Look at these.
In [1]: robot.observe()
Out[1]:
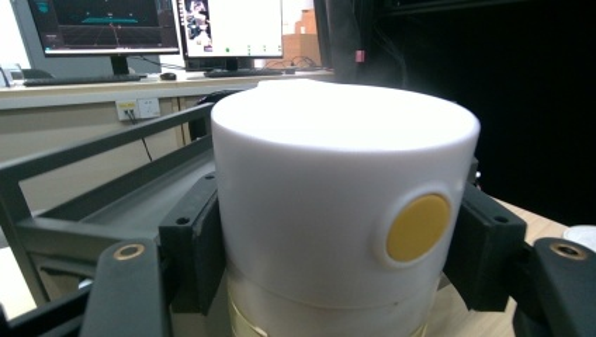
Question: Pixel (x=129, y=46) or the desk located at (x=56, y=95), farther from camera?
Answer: Pixel (x=129, y=46).

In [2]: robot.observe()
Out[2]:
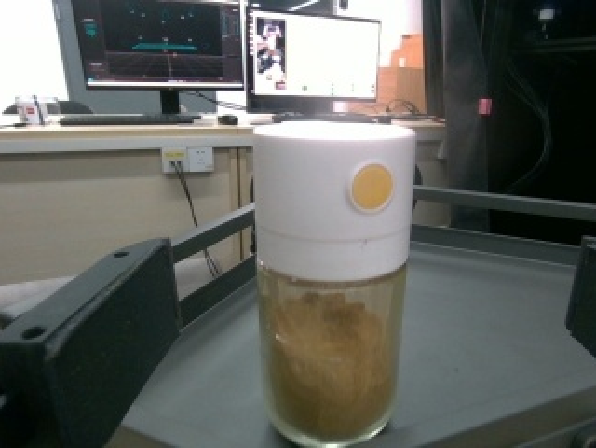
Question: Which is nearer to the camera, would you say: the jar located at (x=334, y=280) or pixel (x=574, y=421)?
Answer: The jar located at (x=334, y=280).

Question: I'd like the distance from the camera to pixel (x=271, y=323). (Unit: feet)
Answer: 0.6 ft.

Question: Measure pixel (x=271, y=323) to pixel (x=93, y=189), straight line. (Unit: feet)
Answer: 4.7 ft.

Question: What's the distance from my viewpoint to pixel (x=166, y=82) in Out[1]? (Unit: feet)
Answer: 4.8 ft.

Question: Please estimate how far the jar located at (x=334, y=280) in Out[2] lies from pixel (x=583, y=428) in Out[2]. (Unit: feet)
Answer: 0.5 ft.

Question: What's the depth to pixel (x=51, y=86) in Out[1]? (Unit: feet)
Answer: 4.3 ft.

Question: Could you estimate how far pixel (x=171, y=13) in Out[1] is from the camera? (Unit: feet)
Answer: 5.4 ft.

